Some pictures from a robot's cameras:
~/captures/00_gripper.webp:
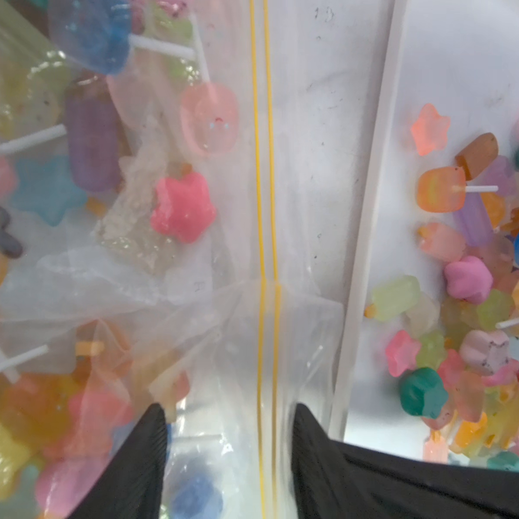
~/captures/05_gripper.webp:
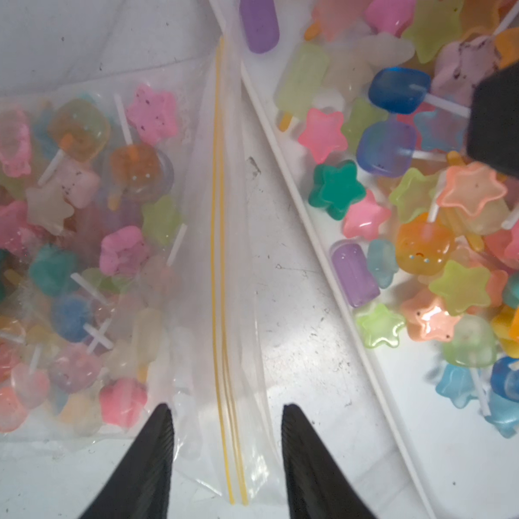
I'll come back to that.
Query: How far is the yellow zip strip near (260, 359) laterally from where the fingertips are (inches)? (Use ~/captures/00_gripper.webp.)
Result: 0.5 right
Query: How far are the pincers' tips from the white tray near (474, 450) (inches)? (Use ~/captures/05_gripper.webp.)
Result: 5.5
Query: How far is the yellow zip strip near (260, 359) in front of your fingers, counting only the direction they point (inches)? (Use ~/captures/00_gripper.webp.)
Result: 1.2
